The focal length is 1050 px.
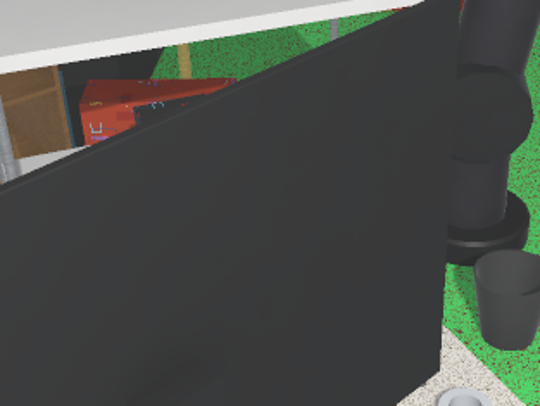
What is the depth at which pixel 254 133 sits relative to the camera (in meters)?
0.636

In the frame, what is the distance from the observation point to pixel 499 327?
1.060m

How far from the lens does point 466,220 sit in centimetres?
120.3

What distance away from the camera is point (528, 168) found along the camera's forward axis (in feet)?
4.542
